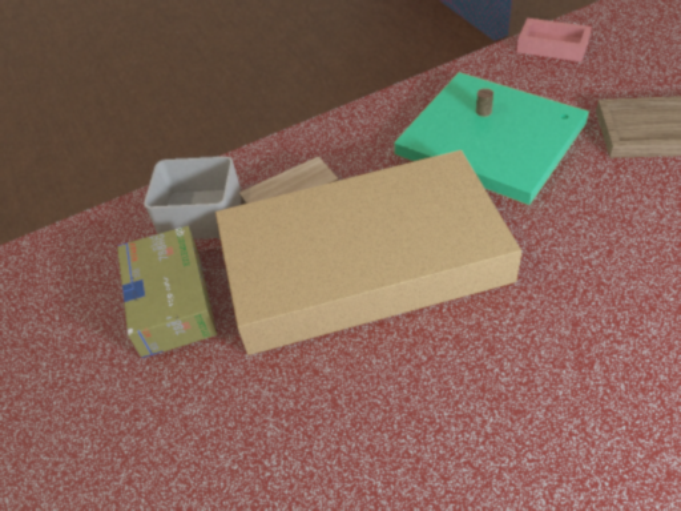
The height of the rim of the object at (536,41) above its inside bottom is 0.5in.
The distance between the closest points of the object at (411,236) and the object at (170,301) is 0.9in.
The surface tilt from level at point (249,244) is 0 degrees.
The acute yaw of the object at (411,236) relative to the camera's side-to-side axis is 15 degrees.
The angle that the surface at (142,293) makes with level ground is 0 degrees.
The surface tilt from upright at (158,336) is 0 degrees.
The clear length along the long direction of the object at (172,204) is 2.9in.
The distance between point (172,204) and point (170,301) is 6.3in.
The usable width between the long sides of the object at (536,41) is 1.3in.
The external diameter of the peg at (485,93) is 0.7in.
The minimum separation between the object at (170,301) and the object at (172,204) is 0.6in.
